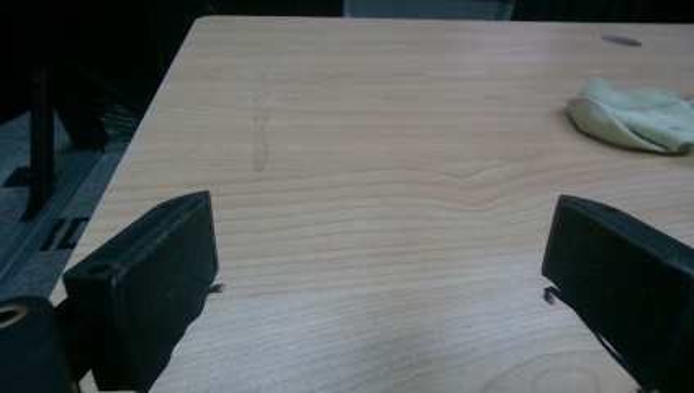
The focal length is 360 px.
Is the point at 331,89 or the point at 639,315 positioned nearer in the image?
the point at 639,315

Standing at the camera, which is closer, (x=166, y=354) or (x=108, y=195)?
(x=166, y=354)

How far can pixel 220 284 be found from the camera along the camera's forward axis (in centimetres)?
14.9

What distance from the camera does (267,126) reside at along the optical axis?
25.0 centimetres

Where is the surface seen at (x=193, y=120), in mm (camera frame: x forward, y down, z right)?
(251, -54, -108)

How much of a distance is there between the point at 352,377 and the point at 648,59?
20.33 inches

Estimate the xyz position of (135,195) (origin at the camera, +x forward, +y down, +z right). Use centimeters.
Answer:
(18.8, -0.1, -11.3)

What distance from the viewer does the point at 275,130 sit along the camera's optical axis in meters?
0.25

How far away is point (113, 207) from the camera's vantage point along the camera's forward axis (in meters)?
0.18

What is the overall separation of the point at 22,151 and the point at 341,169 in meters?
1.47

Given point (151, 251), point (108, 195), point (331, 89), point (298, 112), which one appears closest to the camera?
point (151, 251)

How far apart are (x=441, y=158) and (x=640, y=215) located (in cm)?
11.6

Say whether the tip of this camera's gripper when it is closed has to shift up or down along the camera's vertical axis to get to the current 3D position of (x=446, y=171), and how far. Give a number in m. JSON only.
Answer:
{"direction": "up", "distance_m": 0.023}

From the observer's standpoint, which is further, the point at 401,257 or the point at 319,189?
the point at 319,189

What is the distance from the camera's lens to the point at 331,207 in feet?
0.62

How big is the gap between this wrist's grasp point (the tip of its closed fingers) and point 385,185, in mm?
95

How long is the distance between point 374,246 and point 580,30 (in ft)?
1.78

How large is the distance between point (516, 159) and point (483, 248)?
0.09 meters

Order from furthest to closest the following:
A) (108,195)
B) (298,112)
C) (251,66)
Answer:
(251,66) > (298,112) > (108,195)

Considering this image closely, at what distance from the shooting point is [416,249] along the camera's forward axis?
17.0 centimetres

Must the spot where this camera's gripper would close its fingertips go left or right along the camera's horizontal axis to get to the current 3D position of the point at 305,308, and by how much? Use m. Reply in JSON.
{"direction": "left", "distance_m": 0.026}

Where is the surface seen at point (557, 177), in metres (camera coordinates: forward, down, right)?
(0.223, -0.012, 0.132)

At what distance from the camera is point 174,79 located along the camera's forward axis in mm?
301

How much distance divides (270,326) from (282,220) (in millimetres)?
58

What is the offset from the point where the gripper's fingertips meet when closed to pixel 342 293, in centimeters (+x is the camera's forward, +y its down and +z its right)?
(3.6, 3.3, -1.1)

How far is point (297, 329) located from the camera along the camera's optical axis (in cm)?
13.6

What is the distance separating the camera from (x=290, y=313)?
0.463 ft
